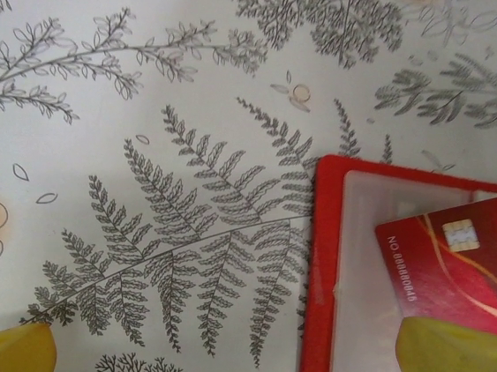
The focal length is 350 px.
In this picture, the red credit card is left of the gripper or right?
I'm going with right.
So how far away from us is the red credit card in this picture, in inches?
5.0 inches, roughly.
